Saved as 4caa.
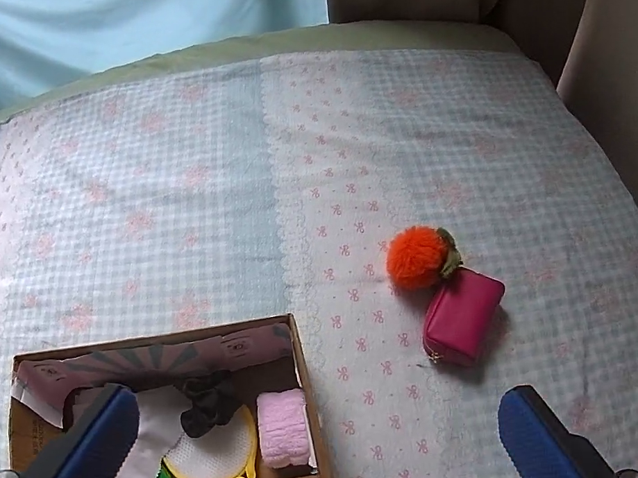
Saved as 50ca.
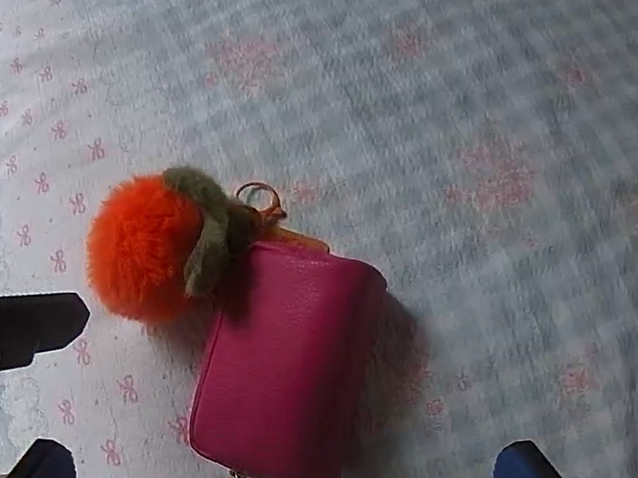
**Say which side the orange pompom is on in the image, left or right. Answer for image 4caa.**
Right

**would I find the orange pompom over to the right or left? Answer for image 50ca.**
Left

